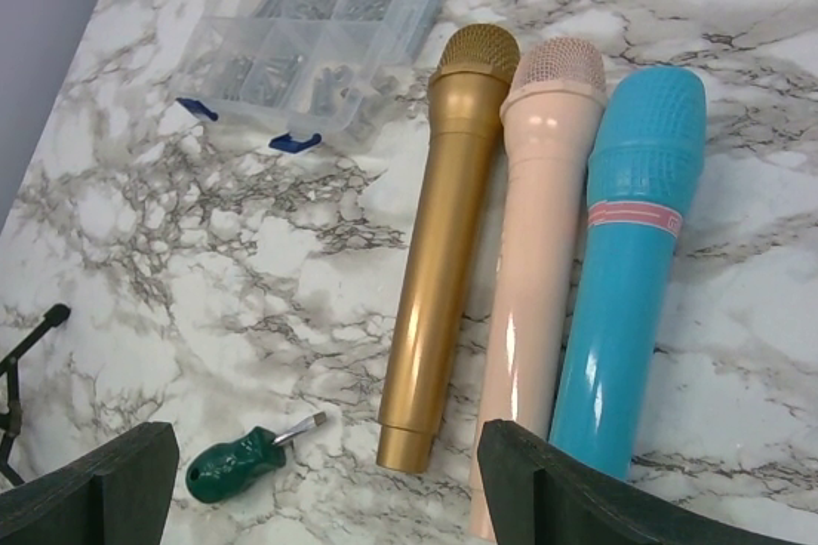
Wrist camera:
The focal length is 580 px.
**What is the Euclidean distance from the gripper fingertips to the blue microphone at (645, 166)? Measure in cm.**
17.8 centimetres

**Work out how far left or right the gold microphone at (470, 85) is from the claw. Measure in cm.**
6.8 centimetres right

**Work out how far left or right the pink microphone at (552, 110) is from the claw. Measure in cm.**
9.8 centimetres right

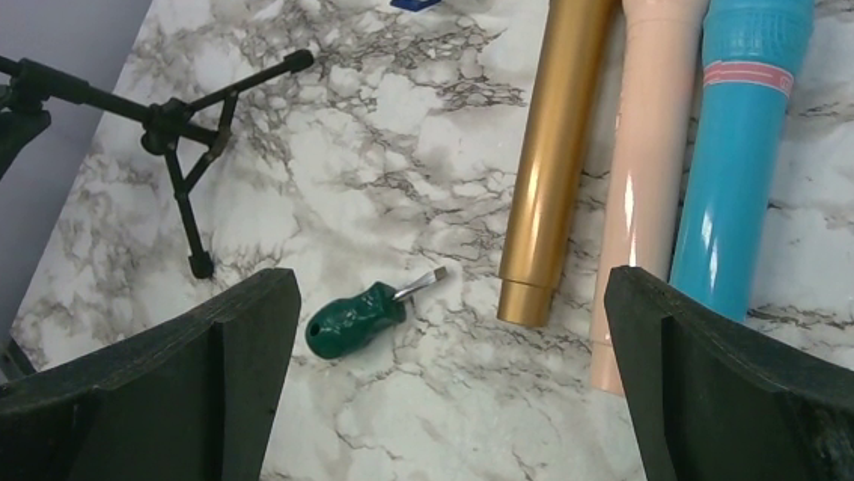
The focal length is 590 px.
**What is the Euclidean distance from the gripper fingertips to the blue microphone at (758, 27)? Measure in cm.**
18.3 centimetres

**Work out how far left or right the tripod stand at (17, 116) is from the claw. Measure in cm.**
29.9 centimetres left

